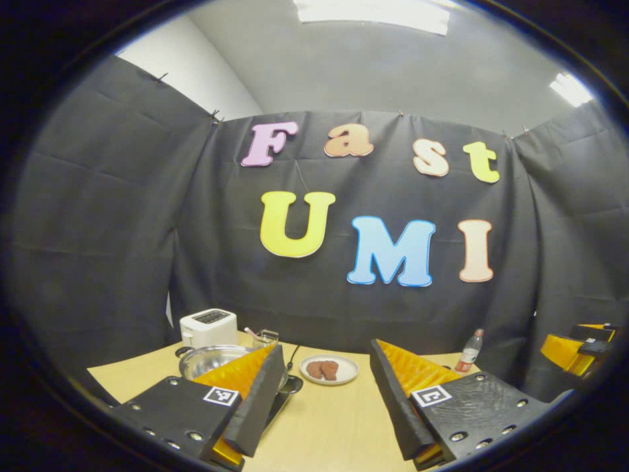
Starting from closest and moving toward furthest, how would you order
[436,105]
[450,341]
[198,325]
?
[198,325], [450,341], [436,105]

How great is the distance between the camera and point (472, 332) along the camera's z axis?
725 millimetres

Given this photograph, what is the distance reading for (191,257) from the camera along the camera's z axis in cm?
102.7

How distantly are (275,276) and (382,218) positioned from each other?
557mm

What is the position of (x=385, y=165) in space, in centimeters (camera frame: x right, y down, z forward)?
(32.5, -37.8, 90.7)

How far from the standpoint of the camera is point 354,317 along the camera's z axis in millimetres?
853

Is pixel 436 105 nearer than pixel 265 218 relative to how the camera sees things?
No

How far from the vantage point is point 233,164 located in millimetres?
1063

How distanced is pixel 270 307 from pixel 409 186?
2.942ft

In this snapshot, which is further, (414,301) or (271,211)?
(271,211)

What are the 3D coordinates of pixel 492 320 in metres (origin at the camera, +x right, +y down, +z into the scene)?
(0.891, 0.480, 0.703)

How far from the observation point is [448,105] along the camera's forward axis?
4.690ft

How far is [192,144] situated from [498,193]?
182.6 cm

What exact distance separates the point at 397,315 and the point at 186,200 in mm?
1313

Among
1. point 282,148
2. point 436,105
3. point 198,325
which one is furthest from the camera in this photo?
point 436,105

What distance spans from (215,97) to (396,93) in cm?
172.1

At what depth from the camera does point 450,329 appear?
29.70 inches

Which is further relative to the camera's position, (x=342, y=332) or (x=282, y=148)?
(x=282, y=148)

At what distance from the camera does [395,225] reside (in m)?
0.869

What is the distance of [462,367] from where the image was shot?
1.563ft

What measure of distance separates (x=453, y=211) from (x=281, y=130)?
100.9 centimetres

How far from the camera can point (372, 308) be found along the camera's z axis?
845 mm

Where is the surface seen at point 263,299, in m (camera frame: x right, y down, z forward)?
(-0.242, 0.331, 0.931)
